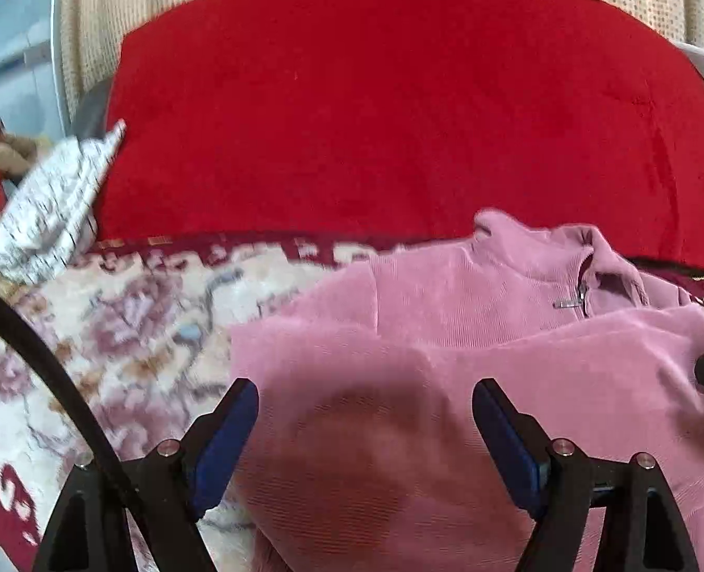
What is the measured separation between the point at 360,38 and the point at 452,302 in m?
0.42

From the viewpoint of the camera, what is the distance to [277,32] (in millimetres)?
392

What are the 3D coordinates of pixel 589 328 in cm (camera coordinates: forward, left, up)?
(18.5, -17.2, -2.9)

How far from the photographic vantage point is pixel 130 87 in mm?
447

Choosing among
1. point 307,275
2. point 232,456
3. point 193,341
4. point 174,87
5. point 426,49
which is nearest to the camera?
point 232,456

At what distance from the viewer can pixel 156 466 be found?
2.40 inches

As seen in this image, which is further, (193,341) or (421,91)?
(421,91)

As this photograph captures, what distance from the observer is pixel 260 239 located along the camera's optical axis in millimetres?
360

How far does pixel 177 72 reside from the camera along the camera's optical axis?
425 millimetres

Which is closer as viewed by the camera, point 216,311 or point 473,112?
point 216,311

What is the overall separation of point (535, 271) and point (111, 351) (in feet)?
1.28

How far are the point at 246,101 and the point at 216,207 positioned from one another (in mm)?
171

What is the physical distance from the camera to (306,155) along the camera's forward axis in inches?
15.71

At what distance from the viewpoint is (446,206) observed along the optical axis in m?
0.38

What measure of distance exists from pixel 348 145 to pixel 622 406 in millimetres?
403

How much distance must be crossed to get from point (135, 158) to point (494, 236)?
0.57 meters

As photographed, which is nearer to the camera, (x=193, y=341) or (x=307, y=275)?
(x=193, y=341)

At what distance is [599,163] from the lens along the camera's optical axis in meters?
0.33

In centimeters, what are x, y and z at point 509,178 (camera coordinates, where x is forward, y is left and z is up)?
(36.4, -20.3, 14.2)

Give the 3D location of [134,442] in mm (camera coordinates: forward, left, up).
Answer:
(157, 146, -102)

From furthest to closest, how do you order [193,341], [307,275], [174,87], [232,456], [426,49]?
[174,87], [426,49], [307,275], [193,341], [232,456]

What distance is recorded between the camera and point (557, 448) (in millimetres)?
65

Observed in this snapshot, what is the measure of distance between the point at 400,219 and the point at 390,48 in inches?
10.50
